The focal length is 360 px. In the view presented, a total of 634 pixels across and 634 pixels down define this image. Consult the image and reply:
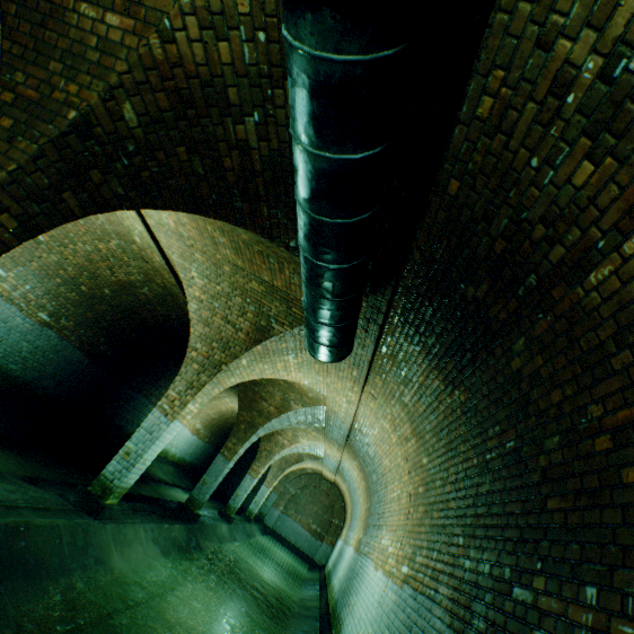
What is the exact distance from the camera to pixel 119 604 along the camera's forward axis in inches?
197

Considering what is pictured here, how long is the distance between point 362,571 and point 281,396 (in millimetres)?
4854

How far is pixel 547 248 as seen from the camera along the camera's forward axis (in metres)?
2.31

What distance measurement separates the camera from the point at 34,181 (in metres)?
2.87

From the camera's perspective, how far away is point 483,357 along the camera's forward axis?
3370 mm

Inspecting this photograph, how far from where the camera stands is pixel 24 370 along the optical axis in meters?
9.46

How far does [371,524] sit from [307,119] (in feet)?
36.2

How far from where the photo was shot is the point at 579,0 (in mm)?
1621

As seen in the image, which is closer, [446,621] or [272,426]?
[446,621]

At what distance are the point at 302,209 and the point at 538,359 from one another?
2.03 metres

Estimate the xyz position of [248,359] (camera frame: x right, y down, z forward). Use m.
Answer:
(-1.36, 0.84, 7.25)

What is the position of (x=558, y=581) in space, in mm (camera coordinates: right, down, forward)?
(1370, 1497, 2015)

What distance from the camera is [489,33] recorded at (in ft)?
6.49

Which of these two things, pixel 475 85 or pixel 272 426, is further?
pixel 272 426

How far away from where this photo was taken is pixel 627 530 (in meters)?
1.69

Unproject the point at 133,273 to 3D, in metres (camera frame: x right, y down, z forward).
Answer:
(-4.75, -1.13, 9.51)

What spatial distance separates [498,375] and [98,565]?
6.14m

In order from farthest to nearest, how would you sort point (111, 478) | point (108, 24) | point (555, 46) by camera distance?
point (111, 478) → point (108, 24) → point (555, 46)

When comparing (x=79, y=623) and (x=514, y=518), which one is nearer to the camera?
(x=514, y=518)

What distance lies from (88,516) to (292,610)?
7233 millimetres

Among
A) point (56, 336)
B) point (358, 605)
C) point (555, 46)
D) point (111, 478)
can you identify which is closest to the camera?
point (555, 46)

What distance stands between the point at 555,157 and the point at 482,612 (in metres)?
3.18

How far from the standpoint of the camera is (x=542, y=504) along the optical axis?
2.43 metres
